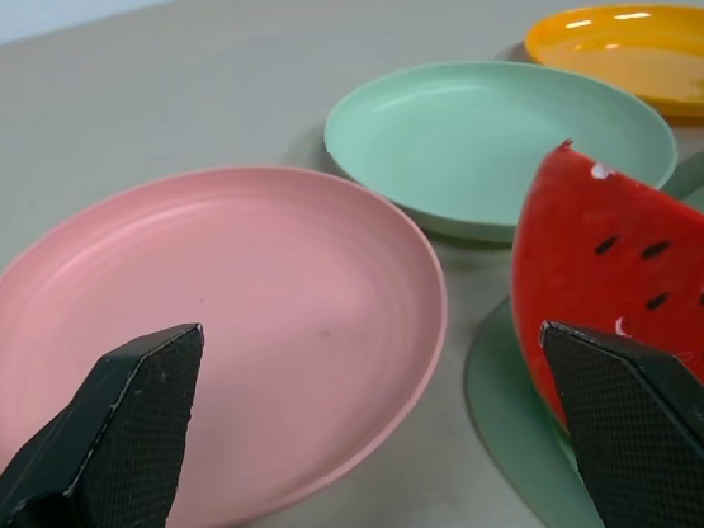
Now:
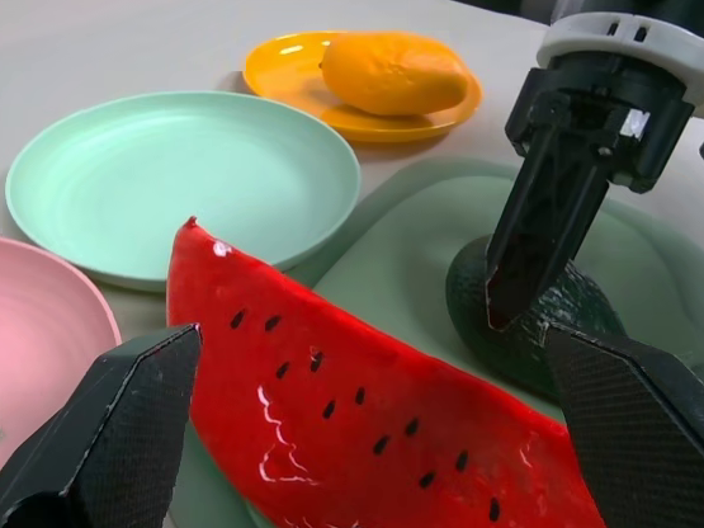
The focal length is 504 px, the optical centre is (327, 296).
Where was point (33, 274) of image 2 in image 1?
[352, 205]
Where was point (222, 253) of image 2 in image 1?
[601, 175]
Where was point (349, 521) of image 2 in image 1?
out of view
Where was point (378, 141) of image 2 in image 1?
[687, 115]
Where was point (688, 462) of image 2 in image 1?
on the gripper
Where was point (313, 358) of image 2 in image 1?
out of view
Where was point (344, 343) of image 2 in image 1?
out of view
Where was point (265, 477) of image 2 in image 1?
hidden
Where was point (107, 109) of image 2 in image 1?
[402, 74]
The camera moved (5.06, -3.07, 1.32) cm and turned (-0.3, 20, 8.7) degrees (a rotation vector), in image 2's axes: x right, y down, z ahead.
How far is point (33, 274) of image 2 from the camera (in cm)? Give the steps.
In image 1: (352, 205)
Lens distortion: small
With the camera's turn undone = (352, 205) rotated by (0.3, -20, -8.7) degrees = (157, 209)
Parallax in x = 157 - 33 = 124 px
Pixels from centre = 157 - 327 = -170 px
Depth = (focal length · move right - pixels from centre · move ahead) / parallax = (504 · 5.06 - (-170) · 1.32) / 124 = (2550.24 - (-224.4)) / 124 = 2774.64 / 124 = 22.4 cm
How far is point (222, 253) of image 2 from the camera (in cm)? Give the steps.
In image 1: (601, 175)
Lens distortion: small
With the camera's turn undone = (601, 175) rotated by (0.3, -20, -8.7) degrees = (385, 162)
Parallax in x = 385 - 222 = 163 px
Pixels from centre = 385 - 327 = 58 px
Depth = (focal length · move right - pixels from centre · move ahead) / parallax = (504 · 5.06 - 58 · 1.32) / 163 = (2550.24 - 76.56) / 163 = 2473.68 / 163 = 15.2 cm
